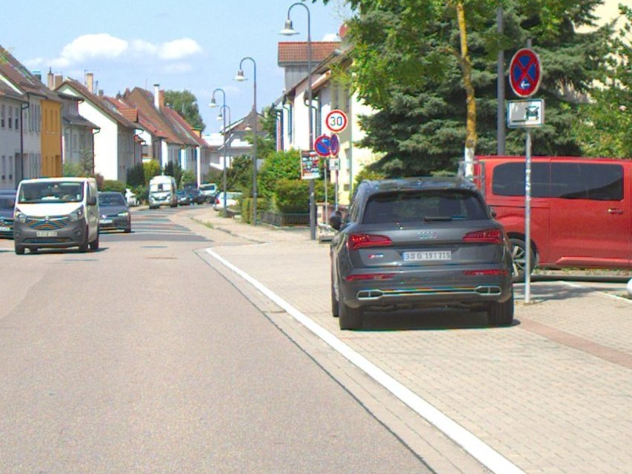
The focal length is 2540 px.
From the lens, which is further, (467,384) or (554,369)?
(554,369)

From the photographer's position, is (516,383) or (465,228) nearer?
(516,383)

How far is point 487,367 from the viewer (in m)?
22.1

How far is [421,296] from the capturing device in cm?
2685

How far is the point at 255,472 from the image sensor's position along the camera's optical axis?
554 inches

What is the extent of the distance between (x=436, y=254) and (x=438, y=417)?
31.6 ft

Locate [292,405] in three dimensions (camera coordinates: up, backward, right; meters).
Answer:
(-1.21, -18.34, -0.17)

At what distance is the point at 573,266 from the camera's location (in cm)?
3781

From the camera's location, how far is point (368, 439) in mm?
15944

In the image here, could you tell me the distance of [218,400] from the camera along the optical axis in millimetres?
18764

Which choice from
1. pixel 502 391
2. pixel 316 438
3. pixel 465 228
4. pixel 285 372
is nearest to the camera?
pixel 316 438

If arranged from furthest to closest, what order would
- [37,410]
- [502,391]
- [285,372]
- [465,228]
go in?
1. [465,228]
2. [285,372]
3. [502,391]
4. [37,410]

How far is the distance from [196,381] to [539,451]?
5712 mm

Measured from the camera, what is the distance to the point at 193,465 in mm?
14273

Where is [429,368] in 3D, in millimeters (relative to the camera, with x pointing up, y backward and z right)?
(-1125, -22003, 974)

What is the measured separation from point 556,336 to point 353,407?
7979mm

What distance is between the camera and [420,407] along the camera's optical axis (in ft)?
60.0

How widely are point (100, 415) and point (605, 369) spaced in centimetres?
573

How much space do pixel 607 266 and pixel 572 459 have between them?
23.5 meters

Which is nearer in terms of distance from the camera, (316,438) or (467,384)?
(316,438)

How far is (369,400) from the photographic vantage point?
18814 mm

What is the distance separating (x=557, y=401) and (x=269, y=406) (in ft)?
6.90

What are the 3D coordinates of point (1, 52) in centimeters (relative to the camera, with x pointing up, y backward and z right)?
(470, -6497, -808)
